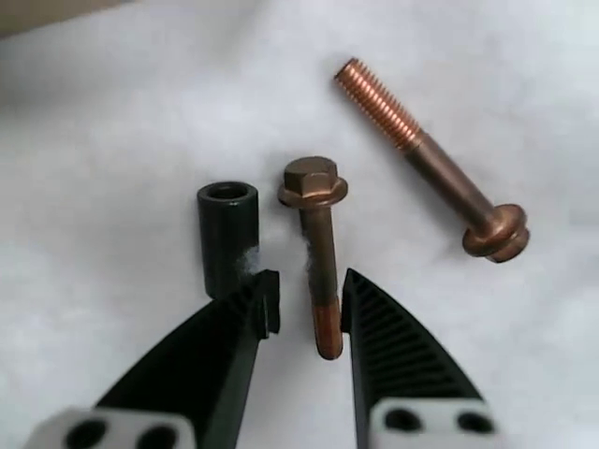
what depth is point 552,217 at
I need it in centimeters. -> 14.0 centimeters
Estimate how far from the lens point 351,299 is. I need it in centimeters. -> 11.8 centimeters
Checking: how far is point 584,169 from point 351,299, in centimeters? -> 8.6 centimeters
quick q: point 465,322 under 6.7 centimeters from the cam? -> Nope
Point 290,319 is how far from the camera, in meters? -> 0.156 meters
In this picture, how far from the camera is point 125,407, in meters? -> 0.079 meters
